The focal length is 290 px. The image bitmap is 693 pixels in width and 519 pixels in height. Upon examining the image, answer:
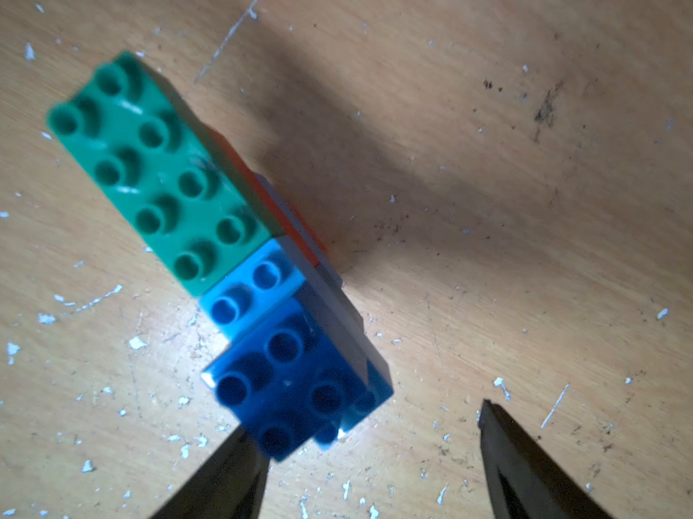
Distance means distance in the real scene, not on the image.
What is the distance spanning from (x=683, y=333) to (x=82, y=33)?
378 mm

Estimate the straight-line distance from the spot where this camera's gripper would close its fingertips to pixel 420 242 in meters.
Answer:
0.10

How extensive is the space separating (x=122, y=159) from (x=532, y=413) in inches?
9.01

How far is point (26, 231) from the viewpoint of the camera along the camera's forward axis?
16.9 centimetres

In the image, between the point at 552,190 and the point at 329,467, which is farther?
the point at 329,467

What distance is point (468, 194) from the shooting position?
0.16 meters

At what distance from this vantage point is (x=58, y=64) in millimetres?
158

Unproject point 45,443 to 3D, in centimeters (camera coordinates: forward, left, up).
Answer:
(18.4, 17.5, -10.1)

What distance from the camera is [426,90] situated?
0.15 metres

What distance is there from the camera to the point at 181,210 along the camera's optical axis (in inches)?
2.91

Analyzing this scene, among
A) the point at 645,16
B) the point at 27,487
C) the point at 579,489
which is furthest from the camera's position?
the point at 27,487

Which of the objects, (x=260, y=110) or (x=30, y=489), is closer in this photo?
(x=260, y=110)

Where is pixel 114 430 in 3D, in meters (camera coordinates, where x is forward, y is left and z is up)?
(0.183, 0.136, -0.094)

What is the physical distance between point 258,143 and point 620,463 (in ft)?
0.96

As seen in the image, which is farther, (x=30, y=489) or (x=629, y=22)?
(x=30, y=489)

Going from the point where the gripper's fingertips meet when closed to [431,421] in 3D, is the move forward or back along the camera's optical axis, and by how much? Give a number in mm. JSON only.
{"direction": "forward", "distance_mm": 83}

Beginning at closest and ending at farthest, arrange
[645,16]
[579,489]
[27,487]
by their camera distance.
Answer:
[579,489] → [645,16] → [27,487]

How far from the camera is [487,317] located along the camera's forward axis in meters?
0.17

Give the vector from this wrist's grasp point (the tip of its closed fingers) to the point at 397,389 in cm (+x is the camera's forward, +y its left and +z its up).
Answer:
(8.0, -2.4, -2.3)

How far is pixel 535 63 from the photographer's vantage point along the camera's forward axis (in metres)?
0.15

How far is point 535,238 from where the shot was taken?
0.536ft

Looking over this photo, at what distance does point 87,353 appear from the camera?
177 mm

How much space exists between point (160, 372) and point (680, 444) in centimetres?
33.3

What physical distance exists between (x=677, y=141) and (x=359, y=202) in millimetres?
189

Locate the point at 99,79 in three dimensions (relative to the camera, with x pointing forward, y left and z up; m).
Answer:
(0.073, 0.058, 0.040)

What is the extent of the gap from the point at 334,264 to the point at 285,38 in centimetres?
11.4

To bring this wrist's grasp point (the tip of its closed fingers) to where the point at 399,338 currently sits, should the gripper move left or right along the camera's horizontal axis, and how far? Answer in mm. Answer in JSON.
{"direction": "right", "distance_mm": 25}
